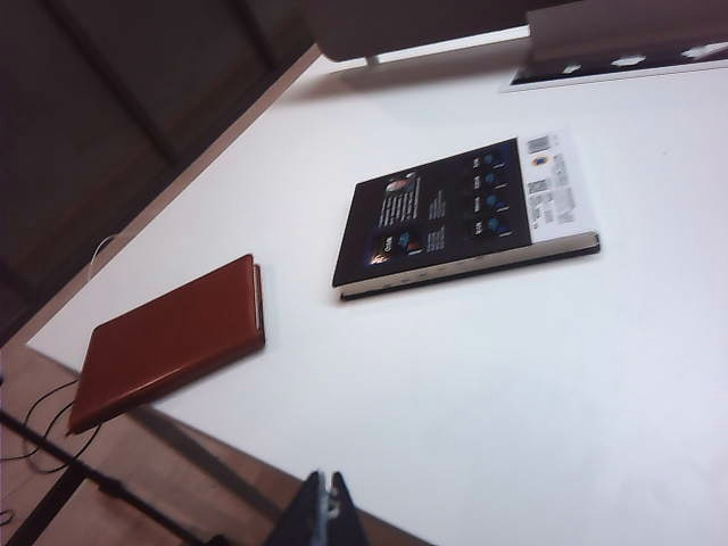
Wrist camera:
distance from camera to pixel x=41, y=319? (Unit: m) About 2.578 m.
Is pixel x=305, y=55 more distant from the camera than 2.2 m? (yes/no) Yes.
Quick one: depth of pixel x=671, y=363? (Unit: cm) About 34.4 cm.
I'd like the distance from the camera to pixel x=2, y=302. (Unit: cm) About 255.2 cm.
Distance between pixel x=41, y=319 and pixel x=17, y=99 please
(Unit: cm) About 107.7 cm.
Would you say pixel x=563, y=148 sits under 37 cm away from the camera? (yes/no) No.
